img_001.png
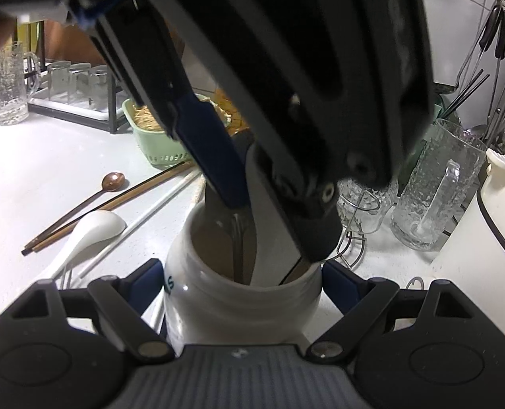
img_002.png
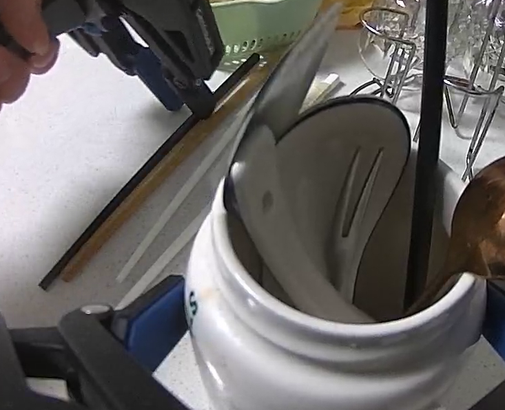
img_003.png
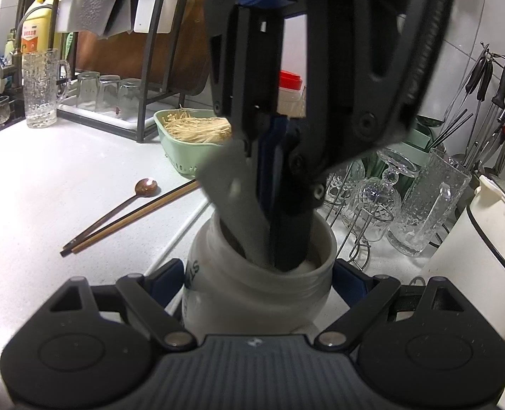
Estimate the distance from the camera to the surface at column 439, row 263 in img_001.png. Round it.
24 centimetres
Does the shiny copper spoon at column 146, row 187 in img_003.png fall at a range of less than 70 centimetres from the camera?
yes
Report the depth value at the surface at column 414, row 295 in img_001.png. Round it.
8 centimetres
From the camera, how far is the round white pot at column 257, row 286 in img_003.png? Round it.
10 centimetres
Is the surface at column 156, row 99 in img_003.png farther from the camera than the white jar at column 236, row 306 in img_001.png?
yes
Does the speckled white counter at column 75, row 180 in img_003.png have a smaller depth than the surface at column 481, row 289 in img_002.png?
no
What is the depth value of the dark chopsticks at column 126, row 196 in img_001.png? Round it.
32 centimetres
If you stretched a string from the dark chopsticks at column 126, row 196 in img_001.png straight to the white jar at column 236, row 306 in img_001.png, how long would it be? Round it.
26 centimetres
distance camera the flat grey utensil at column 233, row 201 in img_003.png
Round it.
11 centimetres
